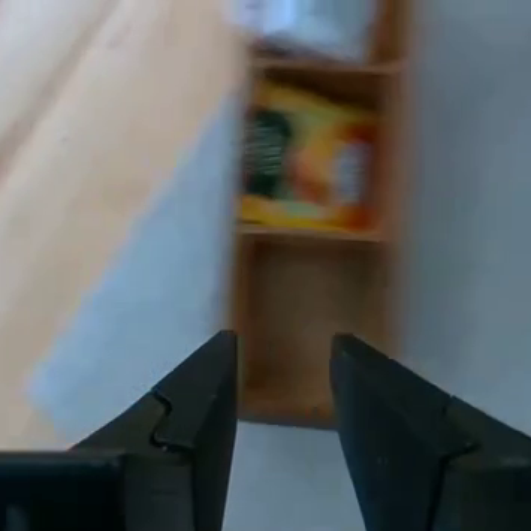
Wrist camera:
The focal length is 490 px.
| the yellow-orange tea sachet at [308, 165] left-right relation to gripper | right |
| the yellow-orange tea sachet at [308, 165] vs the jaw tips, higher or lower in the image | higher |
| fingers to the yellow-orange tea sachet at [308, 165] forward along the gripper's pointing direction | 13 cm |
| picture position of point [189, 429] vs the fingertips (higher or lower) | lower |
